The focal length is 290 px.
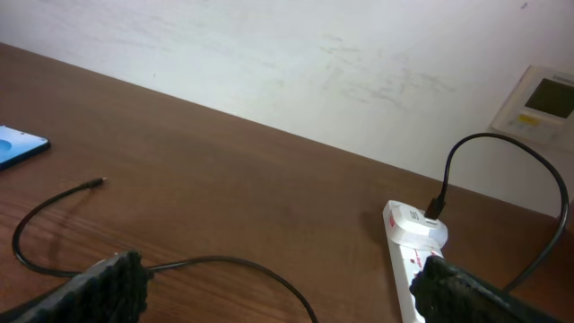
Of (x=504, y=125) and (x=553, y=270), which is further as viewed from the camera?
(x=504, y=125)

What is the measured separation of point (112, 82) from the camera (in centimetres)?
61.8

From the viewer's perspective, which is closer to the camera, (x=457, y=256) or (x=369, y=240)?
(x=369, y=240)

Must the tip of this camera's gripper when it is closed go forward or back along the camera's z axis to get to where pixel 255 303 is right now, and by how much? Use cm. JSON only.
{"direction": "forward", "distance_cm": 17.4}

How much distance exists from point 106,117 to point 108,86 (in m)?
0.15

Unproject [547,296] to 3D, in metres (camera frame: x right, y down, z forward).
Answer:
(0.358, 0.185, 0.393)

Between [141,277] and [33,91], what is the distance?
0.58 metres

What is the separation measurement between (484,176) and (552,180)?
0.419 ft

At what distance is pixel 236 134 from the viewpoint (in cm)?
56.4

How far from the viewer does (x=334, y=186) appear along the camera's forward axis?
19.41 inches

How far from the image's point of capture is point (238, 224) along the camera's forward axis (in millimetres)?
353

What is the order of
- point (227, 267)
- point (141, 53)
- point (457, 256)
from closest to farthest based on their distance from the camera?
point (227, 267)
point (457, 256)
point (141, 53)

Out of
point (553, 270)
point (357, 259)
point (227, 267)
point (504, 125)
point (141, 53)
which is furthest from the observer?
point (141, 53)

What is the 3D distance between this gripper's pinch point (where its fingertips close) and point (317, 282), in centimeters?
23.7

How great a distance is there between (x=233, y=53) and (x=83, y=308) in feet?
1.87

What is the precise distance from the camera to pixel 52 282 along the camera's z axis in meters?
0.24

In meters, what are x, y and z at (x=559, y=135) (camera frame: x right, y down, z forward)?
(0.514, -0.048, 0.540)

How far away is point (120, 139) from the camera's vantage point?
0.44 metres

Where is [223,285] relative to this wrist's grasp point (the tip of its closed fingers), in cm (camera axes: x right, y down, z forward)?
(-5.8, 8.4, 18.1)

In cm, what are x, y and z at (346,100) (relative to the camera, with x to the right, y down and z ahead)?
(12.5, -12.0, 58.7)

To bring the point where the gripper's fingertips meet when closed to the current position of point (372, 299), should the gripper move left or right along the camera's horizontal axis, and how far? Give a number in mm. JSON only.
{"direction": "right", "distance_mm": 95}

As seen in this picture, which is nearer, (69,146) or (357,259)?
(357,259)

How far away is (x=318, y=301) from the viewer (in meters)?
0.29

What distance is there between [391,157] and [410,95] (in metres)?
0.14

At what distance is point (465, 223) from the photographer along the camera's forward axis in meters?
0.50

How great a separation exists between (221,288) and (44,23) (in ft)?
2.28

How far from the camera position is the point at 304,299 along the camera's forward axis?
0.930 ft
